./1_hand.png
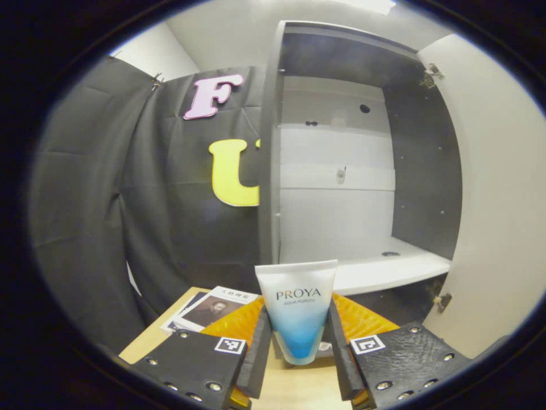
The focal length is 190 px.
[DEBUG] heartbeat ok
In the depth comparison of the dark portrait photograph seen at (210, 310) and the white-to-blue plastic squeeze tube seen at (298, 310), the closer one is the white-to-blue plastic squeeze tube.
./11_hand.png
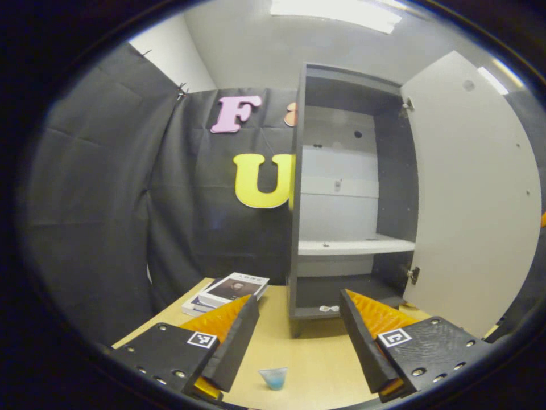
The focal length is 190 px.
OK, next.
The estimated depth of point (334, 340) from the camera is 40 centimeters.
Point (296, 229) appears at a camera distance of 41 centimeters.
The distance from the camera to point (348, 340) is 38 centimeters.
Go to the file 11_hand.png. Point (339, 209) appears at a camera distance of 71 centimeters.
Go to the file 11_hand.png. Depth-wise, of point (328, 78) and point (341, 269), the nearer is point (328, 78).
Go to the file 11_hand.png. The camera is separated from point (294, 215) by 41 centimeters.
